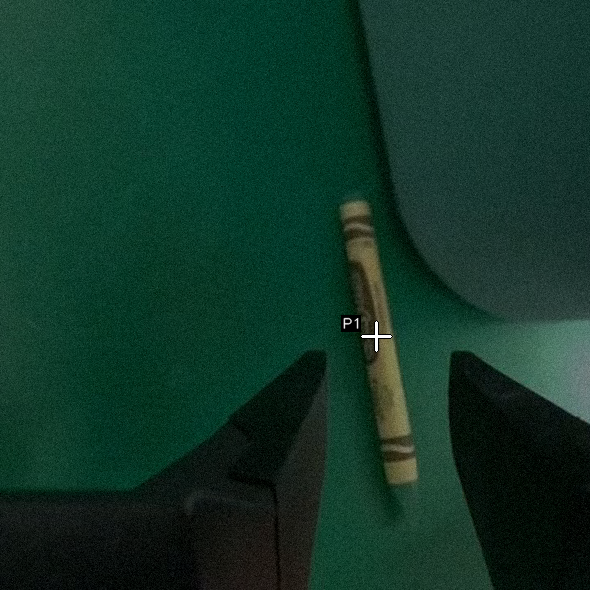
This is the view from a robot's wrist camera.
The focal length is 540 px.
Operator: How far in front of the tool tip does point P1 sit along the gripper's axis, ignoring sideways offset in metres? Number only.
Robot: 0.035
